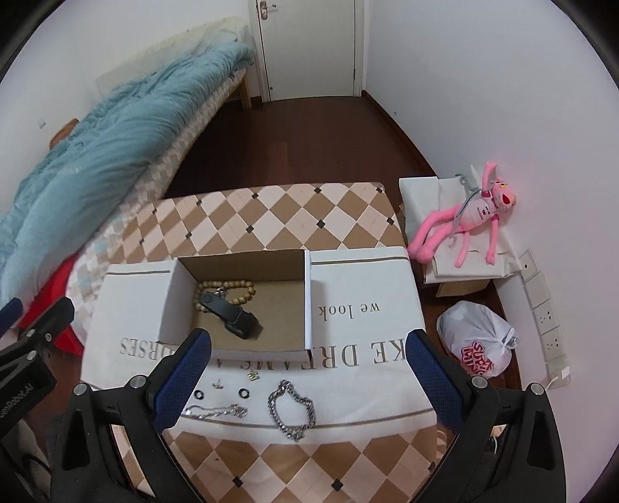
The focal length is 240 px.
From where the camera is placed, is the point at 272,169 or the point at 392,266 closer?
the point at 392,266

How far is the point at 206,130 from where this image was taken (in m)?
1.603

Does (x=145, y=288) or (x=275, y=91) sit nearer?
(x=145, y=288)

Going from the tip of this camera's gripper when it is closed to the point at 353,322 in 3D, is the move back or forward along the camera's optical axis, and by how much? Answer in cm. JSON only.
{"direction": "forward", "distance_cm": 17.3}

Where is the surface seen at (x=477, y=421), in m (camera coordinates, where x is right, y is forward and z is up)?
(0.050, 0.044, -0.046)

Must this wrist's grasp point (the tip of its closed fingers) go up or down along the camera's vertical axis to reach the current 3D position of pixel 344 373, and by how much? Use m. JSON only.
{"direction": "down", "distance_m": 0.099}

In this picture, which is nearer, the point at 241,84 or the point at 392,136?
the point at 392,136

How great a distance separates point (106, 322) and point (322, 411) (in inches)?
15.53

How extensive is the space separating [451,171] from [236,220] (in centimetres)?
96.7

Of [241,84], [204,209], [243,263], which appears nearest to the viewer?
[243,263]

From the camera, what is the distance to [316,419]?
9.36 inches

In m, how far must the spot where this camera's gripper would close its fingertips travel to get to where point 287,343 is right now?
0.177

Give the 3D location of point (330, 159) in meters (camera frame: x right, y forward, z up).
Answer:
(0.133, 1.254, 0.585)

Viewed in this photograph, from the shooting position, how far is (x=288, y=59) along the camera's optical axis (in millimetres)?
1499

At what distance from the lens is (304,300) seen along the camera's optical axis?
0.321 meters

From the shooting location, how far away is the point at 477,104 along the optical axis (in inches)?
21.89

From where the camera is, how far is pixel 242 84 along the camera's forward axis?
5.142 feet

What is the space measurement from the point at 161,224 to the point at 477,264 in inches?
33.66

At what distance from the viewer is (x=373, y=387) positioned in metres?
0.255

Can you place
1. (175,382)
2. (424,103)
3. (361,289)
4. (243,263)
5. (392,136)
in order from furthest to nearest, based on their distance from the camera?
(392,136) > (424,103) > (361,289) > (243,263) > (175,382)

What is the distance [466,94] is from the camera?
58.8 centimetres

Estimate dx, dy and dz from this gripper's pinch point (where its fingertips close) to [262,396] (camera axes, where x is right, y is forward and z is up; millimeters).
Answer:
(-55, 126, -126)

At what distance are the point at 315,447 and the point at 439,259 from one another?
0.594 metres

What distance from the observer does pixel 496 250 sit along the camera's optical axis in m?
0.607

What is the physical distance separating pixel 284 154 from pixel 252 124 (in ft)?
1.946

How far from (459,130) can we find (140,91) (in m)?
2.013

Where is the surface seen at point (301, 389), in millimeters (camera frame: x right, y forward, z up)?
(-8, 260, -152)
